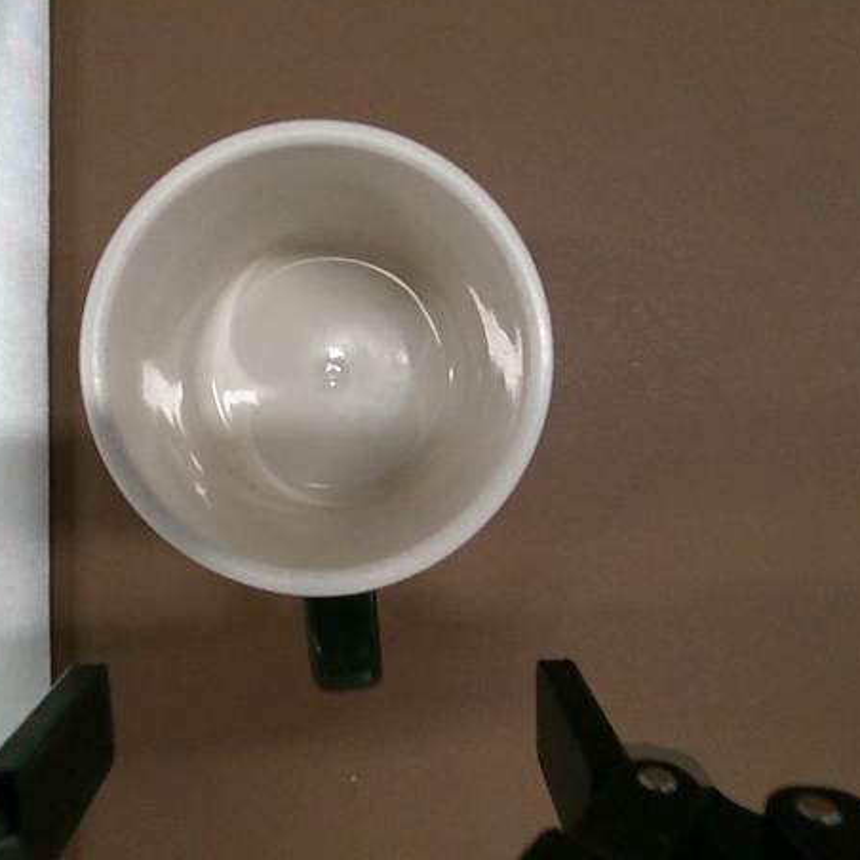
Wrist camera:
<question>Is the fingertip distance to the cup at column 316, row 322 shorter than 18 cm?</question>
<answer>yes</answer>
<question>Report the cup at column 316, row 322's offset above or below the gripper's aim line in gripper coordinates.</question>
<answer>up by 7.8 cm</answer>
